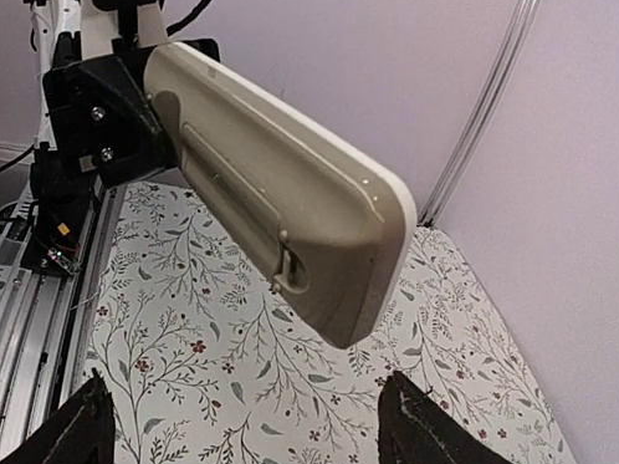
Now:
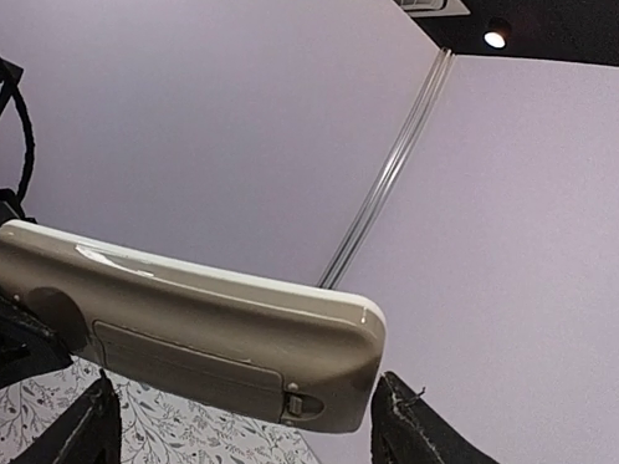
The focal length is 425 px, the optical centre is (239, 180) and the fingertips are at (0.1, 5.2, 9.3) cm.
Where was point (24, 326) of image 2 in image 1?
[142, 120]
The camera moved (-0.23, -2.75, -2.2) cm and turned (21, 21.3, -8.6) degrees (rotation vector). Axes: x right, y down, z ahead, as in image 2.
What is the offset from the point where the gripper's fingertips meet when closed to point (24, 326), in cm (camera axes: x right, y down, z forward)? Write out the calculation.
Match in image 1: (142, 120)
Lens distortion: too large to triangulate
Estimated depth ≈ 11.6 cm
Right of the camera ≈ -6.7 cm
Down from the camera ≈ 4.6 cm
Offset = (right, down, depth) - fingertips = (-6.7, 4.6, 11.6) - (0.1, 5.2, 9.3) = (-6.8, -0.6, 2.3) cm
Between the fingers? no
